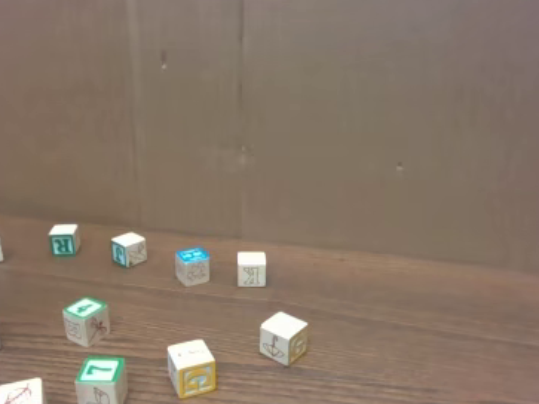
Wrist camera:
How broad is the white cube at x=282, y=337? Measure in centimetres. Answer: 4.2 centimetres
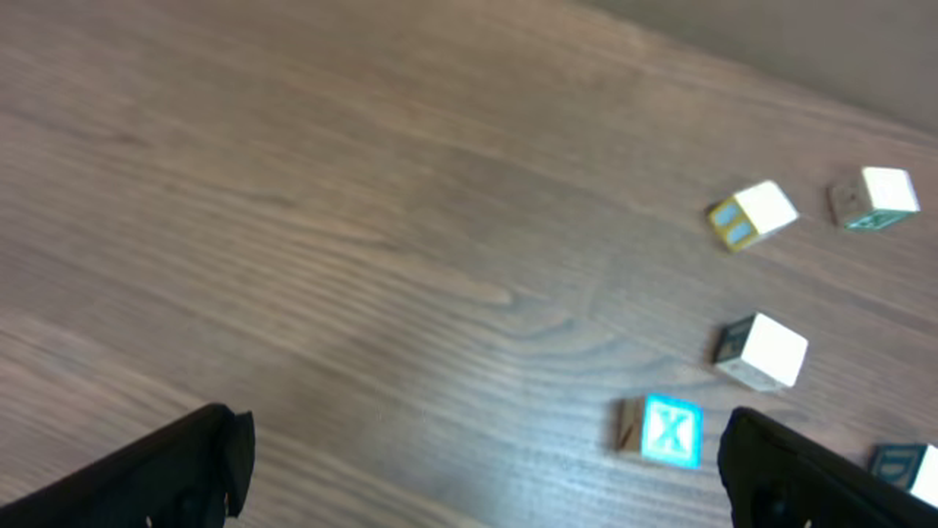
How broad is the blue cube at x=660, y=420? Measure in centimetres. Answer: 3.9 centimetres
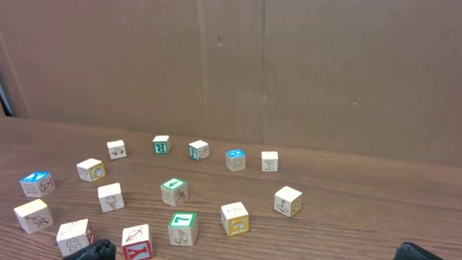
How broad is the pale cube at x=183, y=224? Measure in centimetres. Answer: 3.6 centimetres
